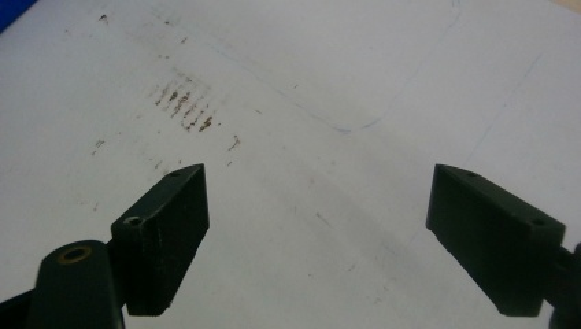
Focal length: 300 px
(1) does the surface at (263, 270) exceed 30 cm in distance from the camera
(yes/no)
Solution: no
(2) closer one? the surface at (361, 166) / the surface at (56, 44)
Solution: surface at (361, 166)
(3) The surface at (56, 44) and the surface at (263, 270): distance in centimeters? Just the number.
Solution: 31.8
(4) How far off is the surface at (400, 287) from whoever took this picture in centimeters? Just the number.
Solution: 20.5
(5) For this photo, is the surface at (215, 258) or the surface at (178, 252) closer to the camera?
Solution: surface at (178, 252)
